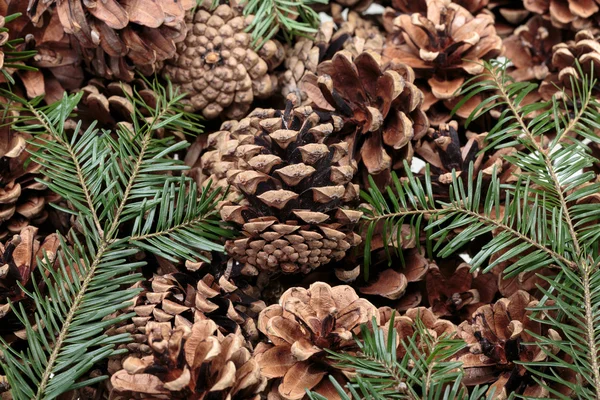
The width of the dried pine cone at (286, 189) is six centimetres.
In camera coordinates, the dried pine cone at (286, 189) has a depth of forty-two centimetres.
